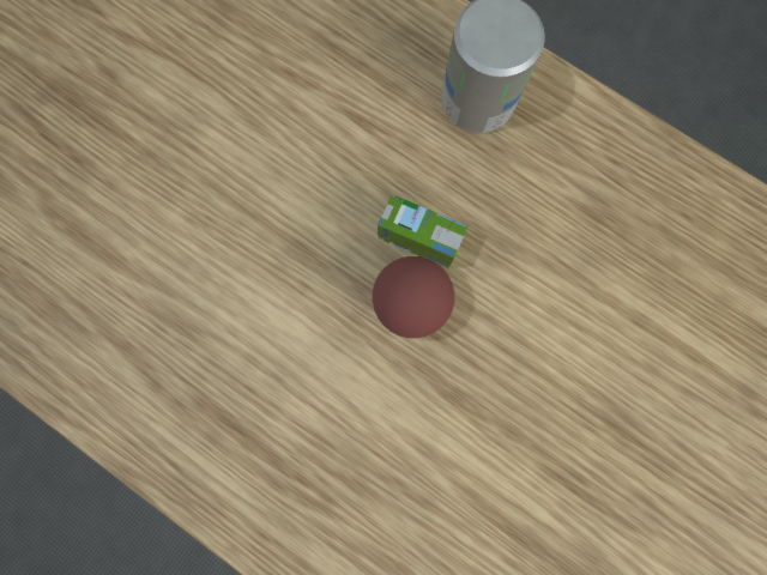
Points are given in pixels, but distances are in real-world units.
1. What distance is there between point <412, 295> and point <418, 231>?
Approx. 6.5 cm.
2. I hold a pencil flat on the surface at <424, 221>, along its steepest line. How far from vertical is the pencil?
Approx. 90°.
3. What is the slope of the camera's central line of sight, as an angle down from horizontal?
Approx. 80°.
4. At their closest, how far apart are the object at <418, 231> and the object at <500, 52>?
Approx. 10.3 cm.
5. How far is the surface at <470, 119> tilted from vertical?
Approx. 0°.
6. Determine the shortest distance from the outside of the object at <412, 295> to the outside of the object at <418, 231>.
Approx. 0.8 cm.
